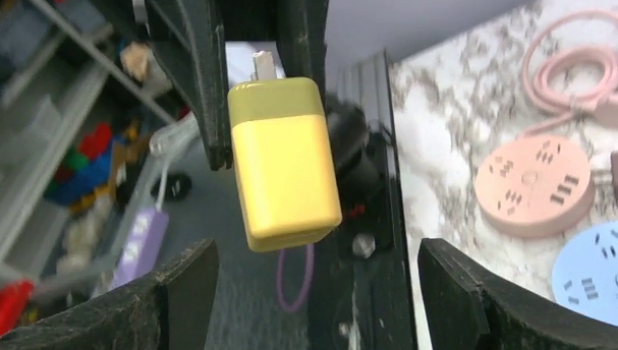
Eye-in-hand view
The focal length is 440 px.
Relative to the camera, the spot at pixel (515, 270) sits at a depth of 40.1 cm.
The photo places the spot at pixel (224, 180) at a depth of 78.3 cm.
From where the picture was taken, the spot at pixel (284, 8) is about 16.8 cm away.
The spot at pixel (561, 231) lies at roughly 39.4 cm from the camera.
